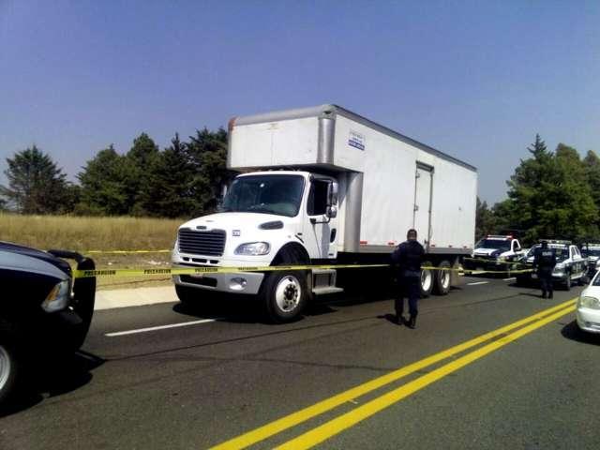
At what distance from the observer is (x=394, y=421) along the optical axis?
4336 mm

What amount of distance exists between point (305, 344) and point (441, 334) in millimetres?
2604

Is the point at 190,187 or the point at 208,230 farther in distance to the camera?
the point at 190,187

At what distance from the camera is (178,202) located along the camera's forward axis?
2564 inches

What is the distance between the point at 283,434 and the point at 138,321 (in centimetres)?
510

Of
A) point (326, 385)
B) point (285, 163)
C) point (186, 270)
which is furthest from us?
point (285, 163)

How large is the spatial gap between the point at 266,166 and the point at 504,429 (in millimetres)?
6988

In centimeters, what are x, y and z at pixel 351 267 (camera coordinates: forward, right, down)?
(1074, 109, 91)

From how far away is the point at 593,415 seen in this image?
4.79m

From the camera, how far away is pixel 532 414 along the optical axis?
4703mm

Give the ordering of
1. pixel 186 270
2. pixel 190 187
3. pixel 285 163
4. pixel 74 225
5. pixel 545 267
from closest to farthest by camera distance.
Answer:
1. pixel 186 270
2. pixel 285 163
3. pixel 545 267
4. pixel 74 225
5. pixel 190 187

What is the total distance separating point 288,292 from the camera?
8.49 meters

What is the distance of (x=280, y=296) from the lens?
27.4 ft

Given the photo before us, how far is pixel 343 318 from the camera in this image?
9.48 metres

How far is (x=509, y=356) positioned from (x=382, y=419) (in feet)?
11.2

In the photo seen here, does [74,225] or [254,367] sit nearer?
[254,367]

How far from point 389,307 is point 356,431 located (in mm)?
7413

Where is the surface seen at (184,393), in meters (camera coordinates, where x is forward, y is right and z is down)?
(4.82, -1.11, 1.61)

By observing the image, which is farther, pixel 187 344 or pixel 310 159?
pixel 310 159

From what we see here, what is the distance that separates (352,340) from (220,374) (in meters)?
2.58

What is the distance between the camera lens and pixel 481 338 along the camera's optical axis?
26.6 feet

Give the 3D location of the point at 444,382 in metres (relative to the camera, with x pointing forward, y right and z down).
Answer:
(5.55, 1.59, 1.74)

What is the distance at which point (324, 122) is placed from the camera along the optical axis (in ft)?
30.7
